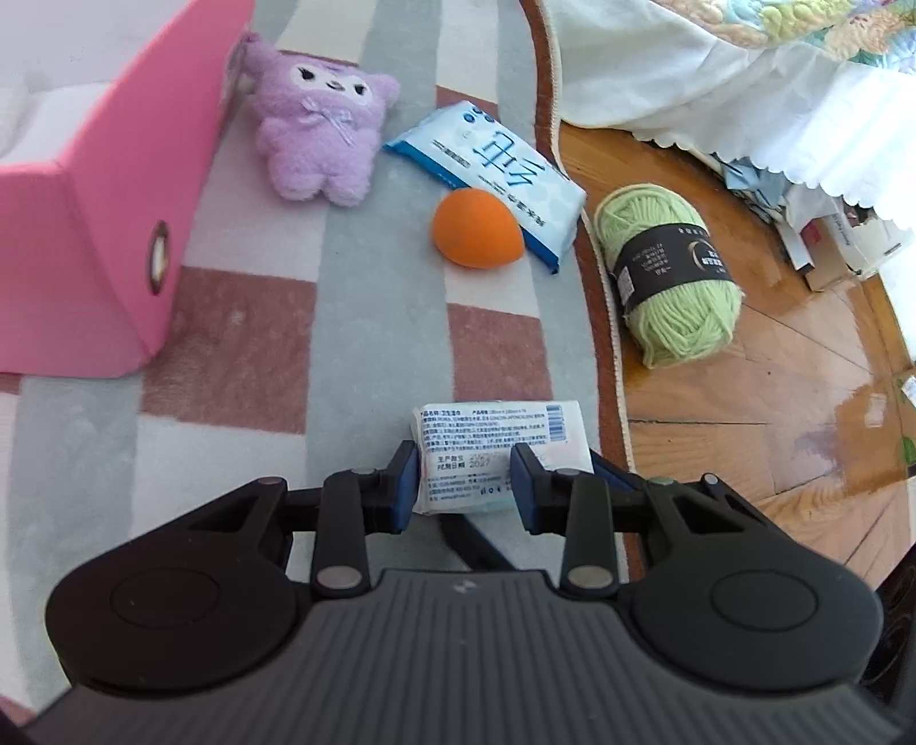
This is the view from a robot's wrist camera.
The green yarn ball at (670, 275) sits 22.5 centimeters from the camera.
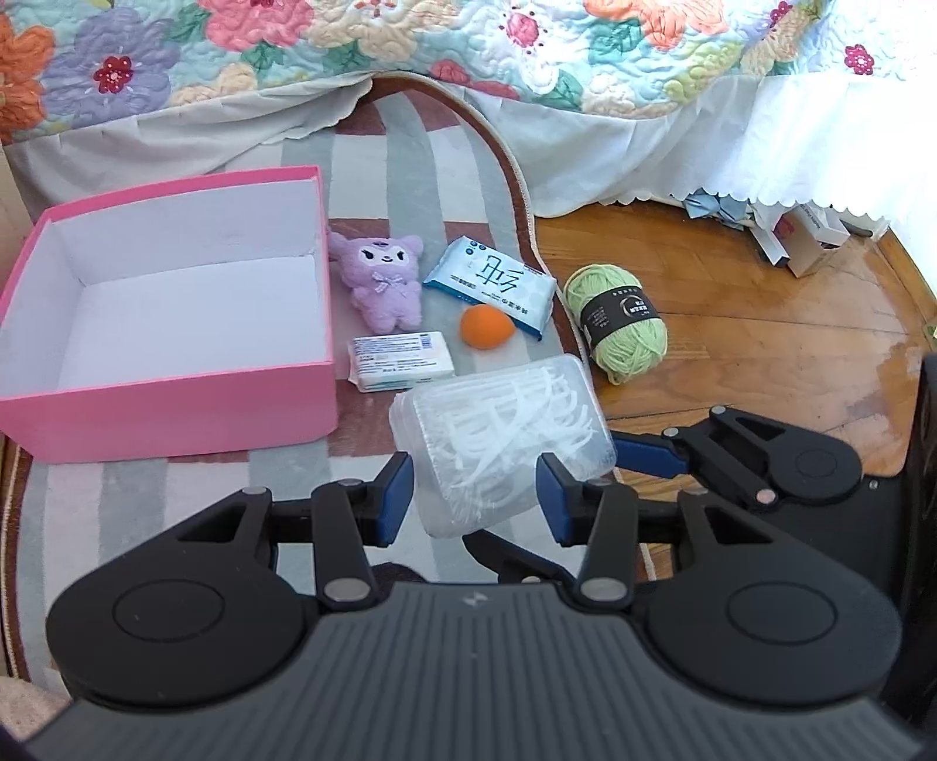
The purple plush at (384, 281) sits 37.3 centimeters from the camera.
